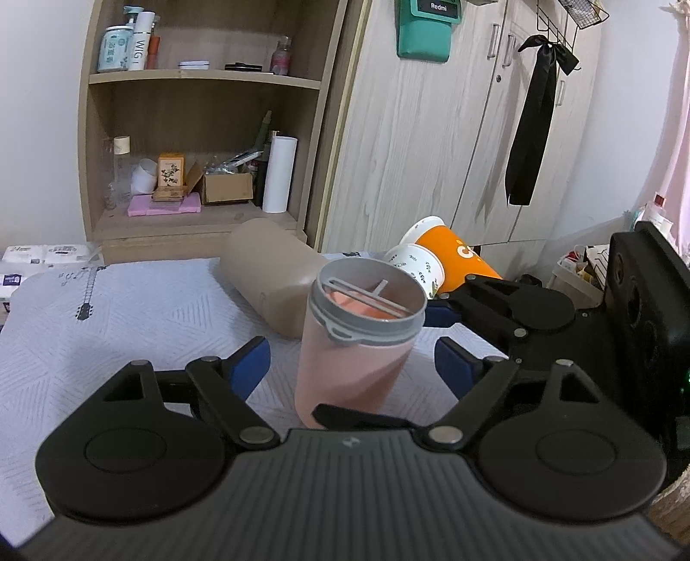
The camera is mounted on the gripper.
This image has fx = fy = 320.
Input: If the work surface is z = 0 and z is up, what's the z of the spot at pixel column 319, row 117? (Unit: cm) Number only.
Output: 14.8
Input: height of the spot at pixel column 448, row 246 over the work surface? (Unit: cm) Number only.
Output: 6.3
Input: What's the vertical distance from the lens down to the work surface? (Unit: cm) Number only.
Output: 20.3
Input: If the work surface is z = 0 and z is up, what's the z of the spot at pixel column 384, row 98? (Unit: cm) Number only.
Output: 21.6
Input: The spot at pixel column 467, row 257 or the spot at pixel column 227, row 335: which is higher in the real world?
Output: spot at pixel column 467, row 257
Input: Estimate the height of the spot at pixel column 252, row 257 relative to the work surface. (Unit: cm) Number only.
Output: 5.8
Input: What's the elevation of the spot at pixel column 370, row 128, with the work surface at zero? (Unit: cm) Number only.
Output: 14.8
